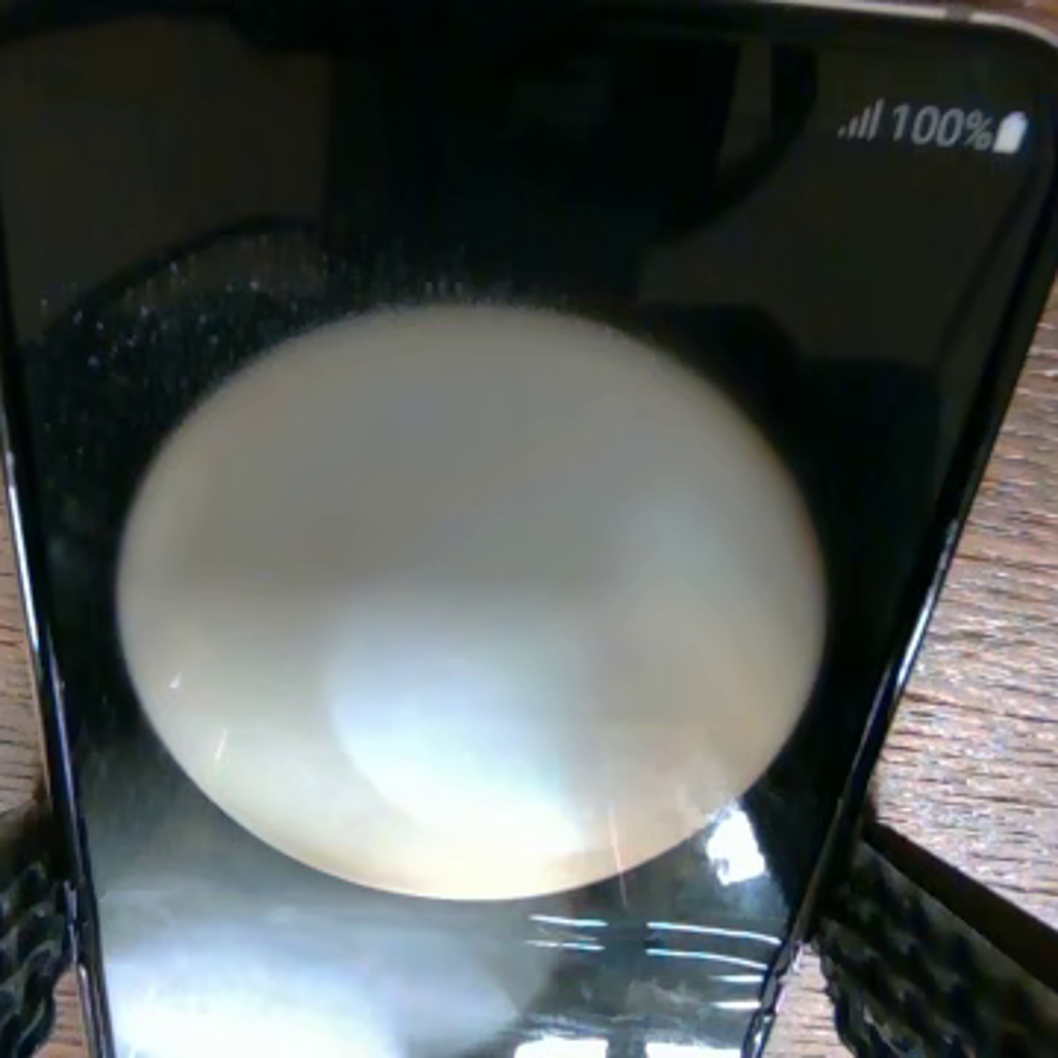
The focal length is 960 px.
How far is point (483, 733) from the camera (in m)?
0.07
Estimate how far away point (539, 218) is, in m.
0.06
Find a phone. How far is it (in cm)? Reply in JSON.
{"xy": [747, 180], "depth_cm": 5.9}
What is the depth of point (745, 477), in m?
0.07
